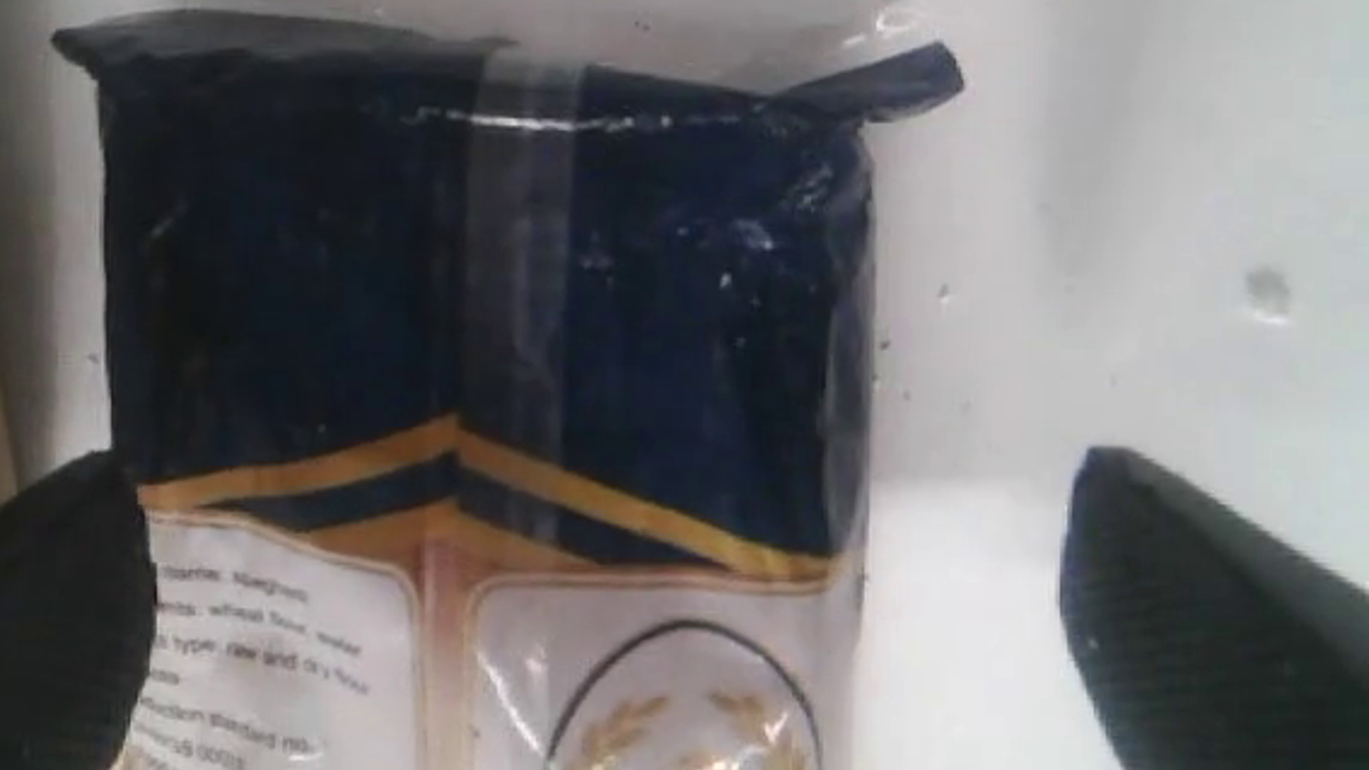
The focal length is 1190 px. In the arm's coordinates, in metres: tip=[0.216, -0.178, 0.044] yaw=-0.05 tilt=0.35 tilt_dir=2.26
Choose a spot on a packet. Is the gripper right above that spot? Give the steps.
Packet: at (488, 300)
Where the gripper would land: (608, 536)
Gap right in the picture ≈ -0.009 m
Gap up in the picture ≈ 0.026 m
Picture right, in the arm's axes = (cos(yaw), sin(yaw)) = (cos(-0.05), sin(-0.05)) = (0.999, -0.050)
Picture up, in the arm's axes = (-sin(yaw), cos(yaw)) = (0.050, 0.999)
Move = gap right × picture right + gap up × picture up = -0.009 × (0.999, -0.050) + 0.026 × (0.050, 0.999) = (-0.008, 0.026) m
Goal = tip + move = (0.216, -0.178) + (-0.008, 0.026) = (0.208, -0.152) m
Distance to move = √((-0.008)² + 0.026²) = 0.027 m
Lined up (within 0.02 m)? 0.027 ≥ 0.02, so no
